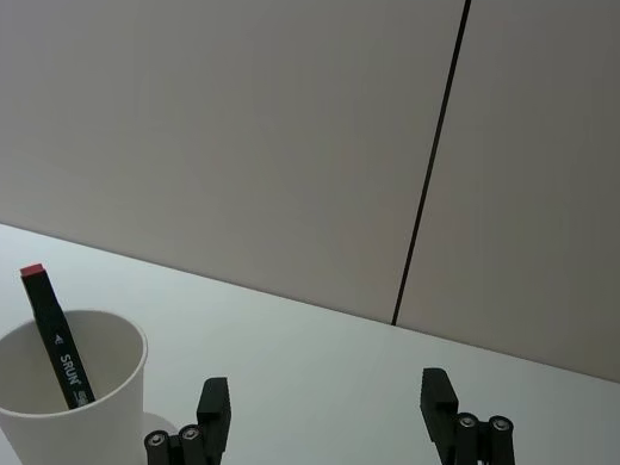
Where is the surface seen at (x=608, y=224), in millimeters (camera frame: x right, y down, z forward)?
(249, -6, 387)

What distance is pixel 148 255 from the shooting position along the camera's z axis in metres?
0.559

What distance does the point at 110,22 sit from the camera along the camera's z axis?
0.439 meters

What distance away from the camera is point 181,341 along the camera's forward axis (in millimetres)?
456

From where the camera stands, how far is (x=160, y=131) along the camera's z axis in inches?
18.82

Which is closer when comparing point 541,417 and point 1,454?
point 1,454

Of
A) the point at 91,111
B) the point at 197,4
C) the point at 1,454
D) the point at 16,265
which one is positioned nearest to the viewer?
the point at 1,454

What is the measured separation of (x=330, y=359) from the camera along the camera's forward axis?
0.453 meters

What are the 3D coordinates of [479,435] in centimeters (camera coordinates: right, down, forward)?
(5.5, 6.6, 14.9)

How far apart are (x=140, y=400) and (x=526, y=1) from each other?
0.375 metres

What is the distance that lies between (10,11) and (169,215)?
24.6 centimetres

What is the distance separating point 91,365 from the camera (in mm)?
317

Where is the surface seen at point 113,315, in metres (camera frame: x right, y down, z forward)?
(-0.129, 0.055, 0.307)

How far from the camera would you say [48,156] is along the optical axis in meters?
0.533

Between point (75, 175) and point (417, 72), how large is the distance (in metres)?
0.390

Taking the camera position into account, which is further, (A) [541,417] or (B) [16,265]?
(B) [16,265]

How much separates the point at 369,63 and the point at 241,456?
32.9 centimetres

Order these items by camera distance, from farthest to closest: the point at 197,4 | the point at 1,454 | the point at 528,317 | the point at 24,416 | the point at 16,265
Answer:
the point at 16,265
the point at 528,317
the point at 197,4
the point at 1,454
the point at 24,416

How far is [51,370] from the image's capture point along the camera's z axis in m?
0.302

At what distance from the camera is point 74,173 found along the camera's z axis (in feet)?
1.751

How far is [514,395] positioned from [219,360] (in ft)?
0.918

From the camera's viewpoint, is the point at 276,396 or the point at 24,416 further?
the point at 276,396

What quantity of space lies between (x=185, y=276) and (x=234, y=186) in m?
0.137
